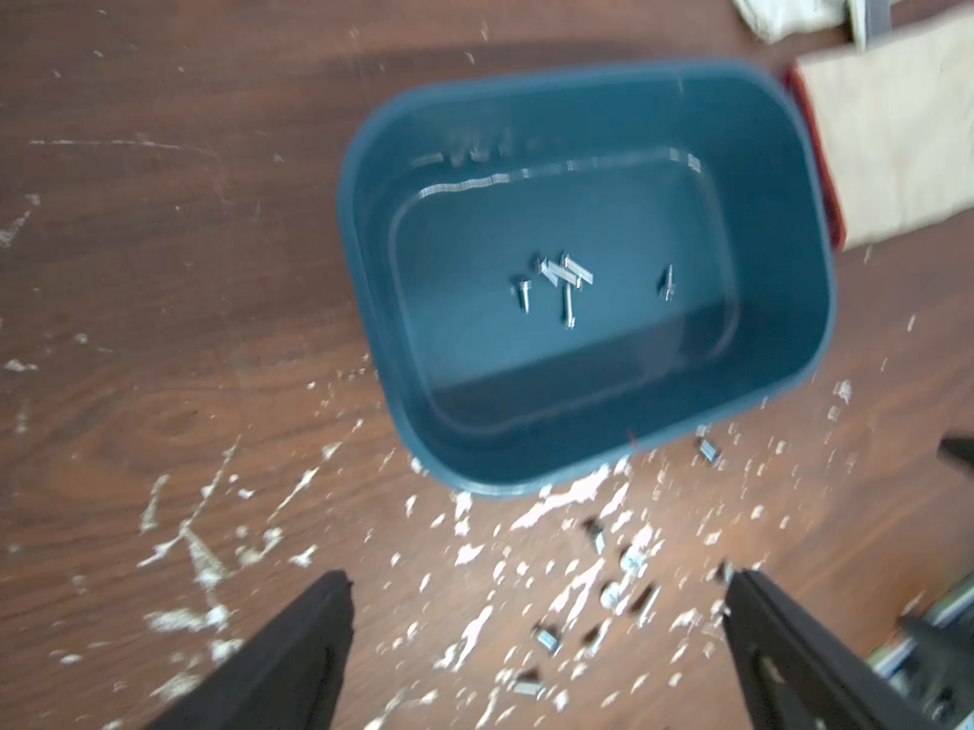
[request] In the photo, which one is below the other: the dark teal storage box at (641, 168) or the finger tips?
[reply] The finger tips appear below the dark teal storage box at (641, 168) in the photo.
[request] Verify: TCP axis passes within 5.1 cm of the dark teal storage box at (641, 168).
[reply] Nope.
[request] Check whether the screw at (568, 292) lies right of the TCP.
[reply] Yep.
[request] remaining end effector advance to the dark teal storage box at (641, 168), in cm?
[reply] Close to 22.6 cm.
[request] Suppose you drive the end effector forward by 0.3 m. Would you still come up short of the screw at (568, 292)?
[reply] Nope.
